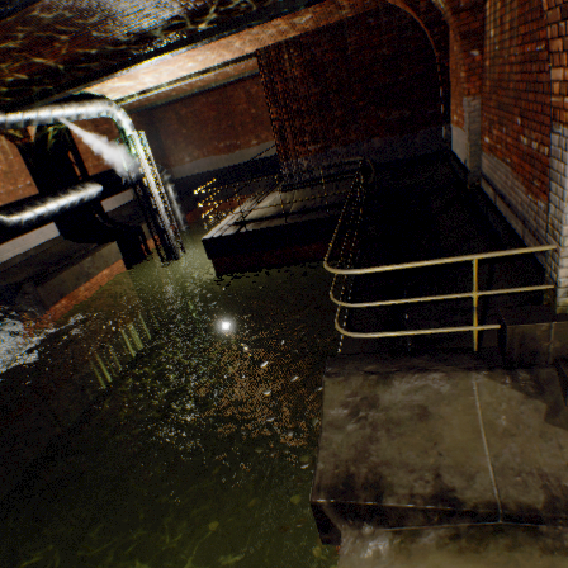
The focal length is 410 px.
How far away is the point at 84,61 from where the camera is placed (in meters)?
8.14

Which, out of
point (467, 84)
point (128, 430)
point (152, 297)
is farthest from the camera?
point (152, 297)

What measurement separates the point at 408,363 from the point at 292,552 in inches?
237

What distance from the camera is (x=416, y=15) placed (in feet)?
35.3

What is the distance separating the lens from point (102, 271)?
14756 mm

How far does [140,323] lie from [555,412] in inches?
609

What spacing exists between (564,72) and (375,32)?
9929mm

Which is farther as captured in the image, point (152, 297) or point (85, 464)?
point (152, 297)

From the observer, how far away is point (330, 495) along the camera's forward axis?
334 centimetres

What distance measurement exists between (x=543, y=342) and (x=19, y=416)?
12.7 m

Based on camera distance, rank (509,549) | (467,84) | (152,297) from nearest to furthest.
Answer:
1. (509,549)
2. (467,84)
3. (152,297)

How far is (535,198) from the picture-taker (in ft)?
15.7

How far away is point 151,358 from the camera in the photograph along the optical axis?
16.1m

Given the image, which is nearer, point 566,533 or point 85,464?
point 566,533

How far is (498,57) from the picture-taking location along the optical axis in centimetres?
609

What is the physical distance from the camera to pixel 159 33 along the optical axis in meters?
7.73

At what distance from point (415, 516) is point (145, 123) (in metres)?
24.2

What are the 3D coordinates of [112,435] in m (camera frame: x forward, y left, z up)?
(12.38, 5.59, -4.94)

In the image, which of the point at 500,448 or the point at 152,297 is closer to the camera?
the point at 500,448

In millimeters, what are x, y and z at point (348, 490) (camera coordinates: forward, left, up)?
(3344, -547, -1788)

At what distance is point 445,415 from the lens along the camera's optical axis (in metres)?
3.74

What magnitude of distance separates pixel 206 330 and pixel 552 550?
15.2 metres

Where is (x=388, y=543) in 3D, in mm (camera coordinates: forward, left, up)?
(3165, -860, -2149)
